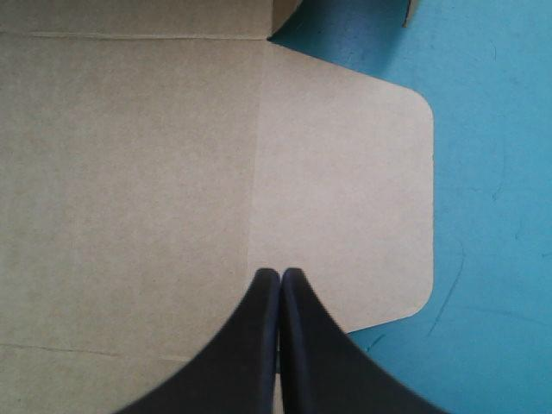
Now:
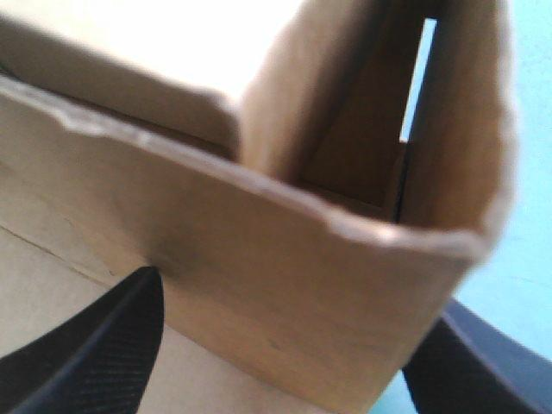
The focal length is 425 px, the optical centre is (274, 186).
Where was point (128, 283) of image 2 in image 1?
on the gripper
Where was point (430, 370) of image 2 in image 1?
on the gripper
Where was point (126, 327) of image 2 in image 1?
on the gripper
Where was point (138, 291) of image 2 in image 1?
on the gripper
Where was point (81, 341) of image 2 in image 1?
on the gripper
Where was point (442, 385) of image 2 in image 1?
on the gripper
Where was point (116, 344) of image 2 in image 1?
on the gripper
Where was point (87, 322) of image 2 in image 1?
on the gripper
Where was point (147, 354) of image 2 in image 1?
on the gripper
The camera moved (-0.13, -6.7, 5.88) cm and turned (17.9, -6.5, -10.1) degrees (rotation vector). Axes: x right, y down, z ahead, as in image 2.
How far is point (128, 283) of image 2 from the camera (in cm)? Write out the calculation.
Match in image 1: it moves with the camera, so can't triangulate
Depth ≈ 10.5 cm
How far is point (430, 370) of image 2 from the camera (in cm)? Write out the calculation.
Match in image 1: it moves with the camera, so can't triangulate
Depth ≈ 9.8 cm
